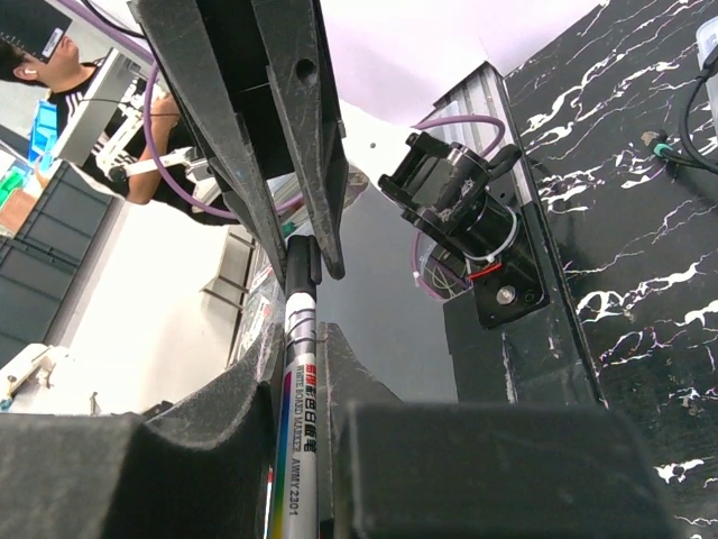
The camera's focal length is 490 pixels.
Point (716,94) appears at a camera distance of 0.365 meters.
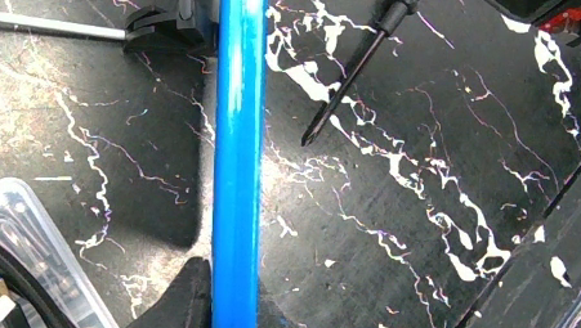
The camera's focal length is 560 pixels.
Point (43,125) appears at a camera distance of 0.260 meters.
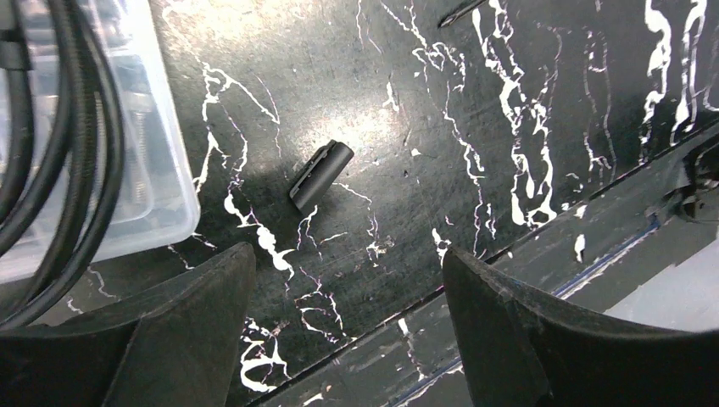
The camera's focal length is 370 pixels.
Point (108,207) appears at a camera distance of 0.117 meters.
